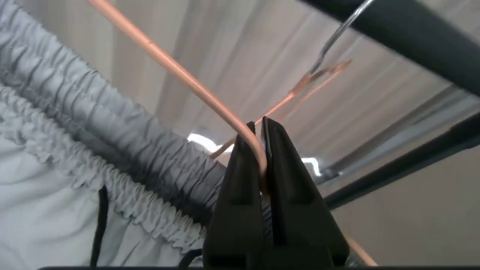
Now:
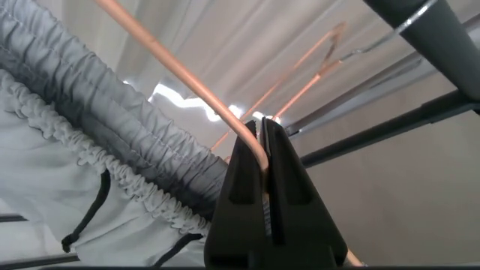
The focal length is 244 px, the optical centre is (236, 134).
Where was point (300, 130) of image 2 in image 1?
[340, 172]
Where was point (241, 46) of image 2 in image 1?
[268, 90]
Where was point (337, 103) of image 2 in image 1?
[377, 141]
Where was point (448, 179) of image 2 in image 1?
out of view
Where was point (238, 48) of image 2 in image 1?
[265, 92]
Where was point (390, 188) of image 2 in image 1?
[458, 240]
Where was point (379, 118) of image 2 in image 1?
hidden
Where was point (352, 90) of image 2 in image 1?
[394, 127]
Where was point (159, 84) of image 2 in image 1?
[193, 132]
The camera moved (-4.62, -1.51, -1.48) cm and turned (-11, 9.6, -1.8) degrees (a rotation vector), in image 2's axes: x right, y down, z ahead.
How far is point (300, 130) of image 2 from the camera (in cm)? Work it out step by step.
Match in image 1: (340, 172)
Lens distortion: small
With the camera's turn undone = (340, 172) rotated by (11, -9.6, 1.8) degrees = (293, 126)
Shift in x = 293 - 300 = -7 px, too small to triangulate
Depth: about 149.0 cm
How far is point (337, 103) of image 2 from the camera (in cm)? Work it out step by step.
Match in image 1: (377, 141)
Lens distortion: small
With the camera's turn undone = (377, 141) rotated by (11, -9.6, 1.8) degrees = (328, 99)
Shift in x = 328 - 337 = -9 px, too small to triangulate
Depth: about 137.8 cm
